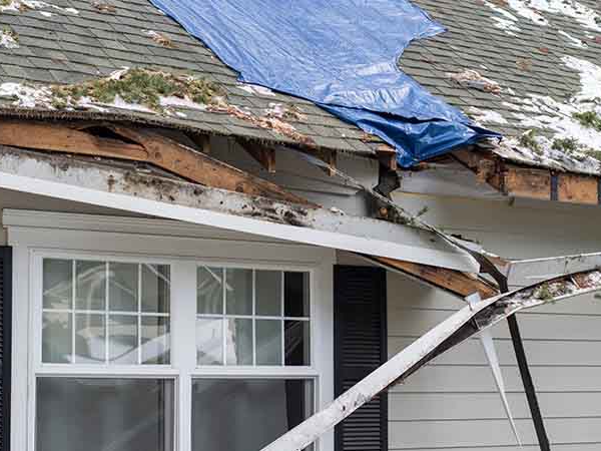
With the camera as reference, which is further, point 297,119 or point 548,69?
point 548,69

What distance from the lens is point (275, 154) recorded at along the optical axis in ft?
21.6

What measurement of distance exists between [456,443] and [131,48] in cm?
296

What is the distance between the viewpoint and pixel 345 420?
22.5 feet

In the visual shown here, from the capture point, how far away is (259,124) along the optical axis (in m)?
6.21

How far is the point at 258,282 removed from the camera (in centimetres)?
682

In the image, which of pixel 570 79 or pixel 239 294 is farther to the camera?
pixel 570 79

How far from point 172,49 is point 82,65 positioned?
828 millimetres

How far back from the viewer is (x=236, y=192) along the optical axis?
5.66m

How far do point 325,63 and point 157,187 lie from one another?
2464mm

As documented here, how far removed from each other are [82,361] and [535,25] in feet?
17.0

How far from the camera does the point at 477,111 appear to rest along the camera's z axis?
24.7 feet

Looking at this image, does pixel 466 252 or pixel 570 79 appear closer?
pixel 466 252

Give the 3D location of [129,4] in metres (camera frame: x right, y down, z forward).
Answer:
(-1.04, -1.34, 7.53)

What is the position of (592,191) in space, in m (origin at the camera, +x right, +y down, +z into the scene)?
(1.69, -0.19, 7.17)

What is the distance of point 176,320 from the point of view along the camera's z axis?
6.45m

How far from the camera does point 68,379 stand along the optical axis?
614 centimetres

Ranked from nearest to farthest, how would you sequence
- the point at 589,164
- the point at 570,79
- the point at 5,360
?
the point at 5,360, the point at 589,164, the point at 570,79

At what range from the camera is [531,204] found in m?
7.76

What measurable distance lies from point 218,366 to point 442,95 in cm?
229

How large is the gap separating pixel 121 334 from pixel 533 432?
2.78 m

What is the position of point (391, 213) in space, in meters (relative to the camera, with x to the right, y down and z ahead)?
(0.44, -0.06, 6.07)

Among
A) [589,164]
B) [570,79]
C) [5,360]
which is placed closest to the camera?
[5,360]
